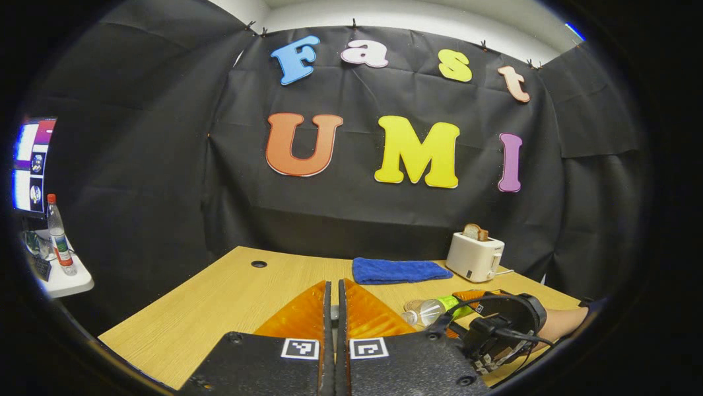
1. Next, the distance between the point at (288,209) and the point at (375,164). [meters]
Roughly 0.375 meters.
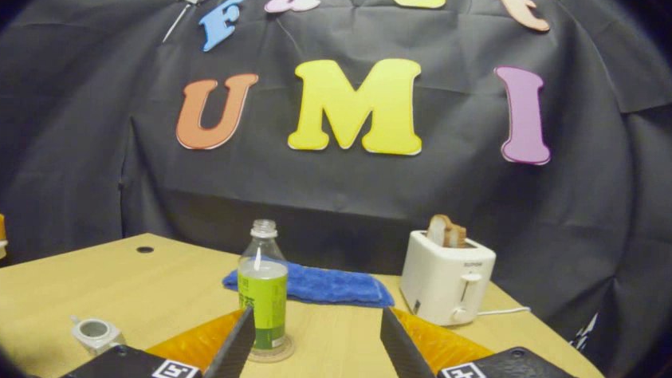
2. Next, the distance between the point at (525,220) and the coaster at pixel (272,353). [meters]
Roughly 0.652 meters.
